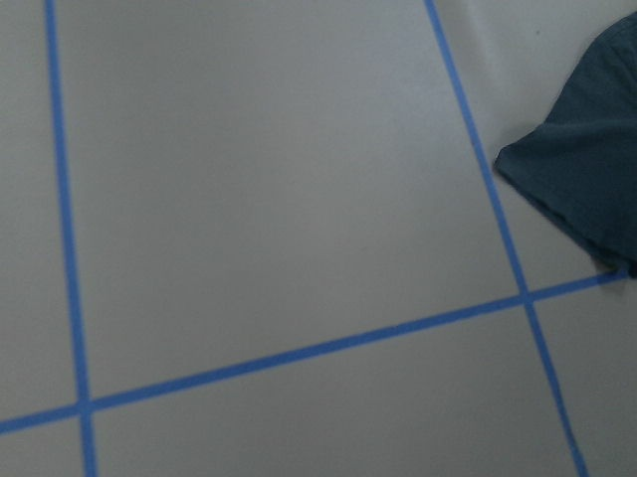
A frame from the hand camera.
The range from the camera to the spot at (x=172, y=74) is 0.460 metres.
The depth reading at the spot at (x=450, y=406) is 0.414 metres.
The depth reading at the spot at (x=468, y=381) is 0.421 metres.
